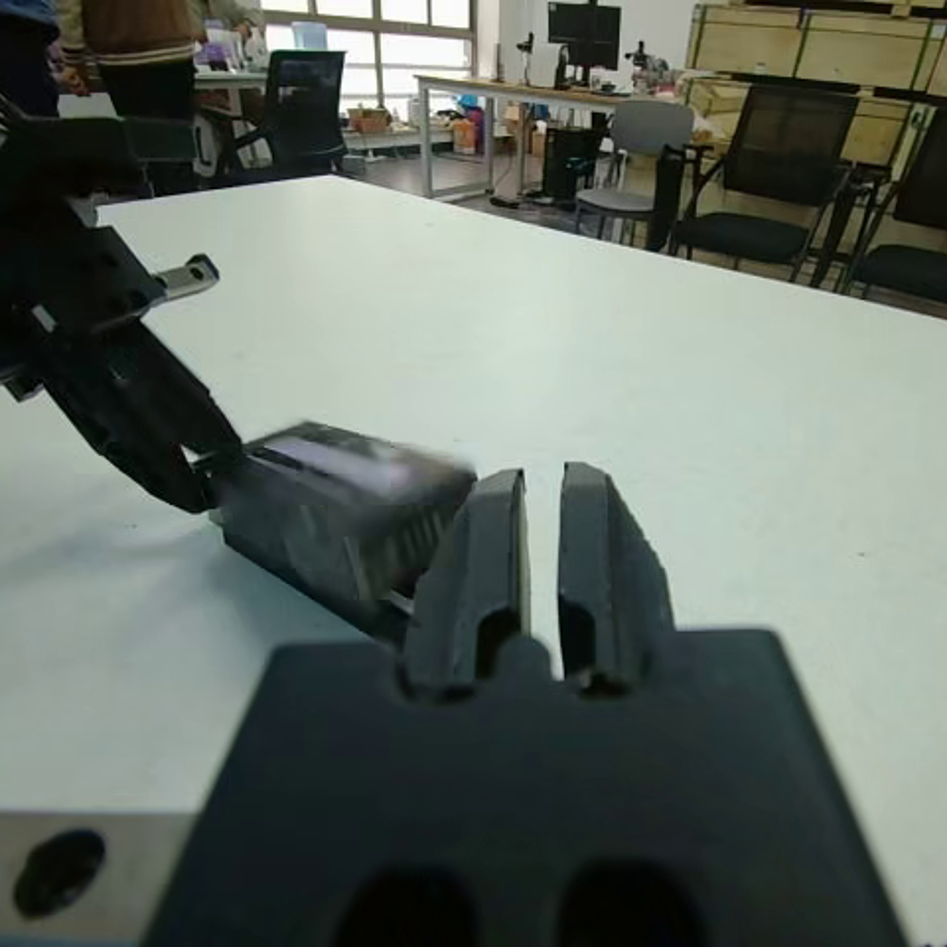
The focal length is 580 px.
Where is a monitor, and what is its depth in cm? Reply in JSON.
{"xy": [586, 30], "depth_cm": 309.3}
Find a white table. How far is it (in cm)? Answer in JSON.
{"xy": [833, 454], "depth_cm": 33.9}
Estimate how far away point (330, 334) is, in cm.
42.9
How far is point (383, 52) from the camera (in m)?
3.920
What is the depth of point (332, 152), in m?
2.310
